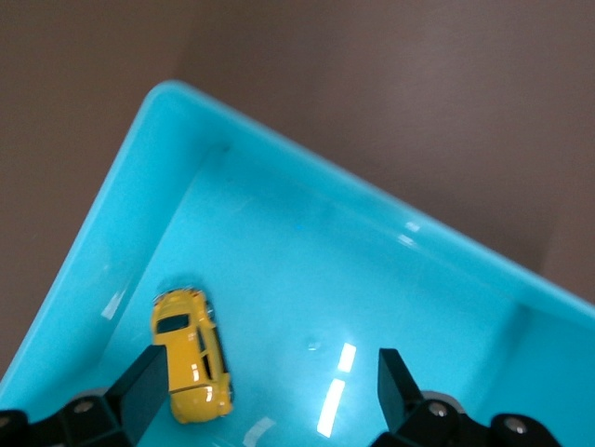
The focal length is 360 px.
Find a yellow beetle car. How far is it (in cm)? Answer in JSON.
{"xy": [182, 321], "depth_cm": 27.0}
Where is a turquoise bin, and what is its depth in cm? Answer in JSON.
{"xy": [314, 265], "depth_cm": 29.8}
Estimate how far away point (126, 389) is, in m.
0.116
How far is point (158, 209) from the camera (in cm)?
27.2
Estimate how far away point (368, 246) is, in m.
0.296
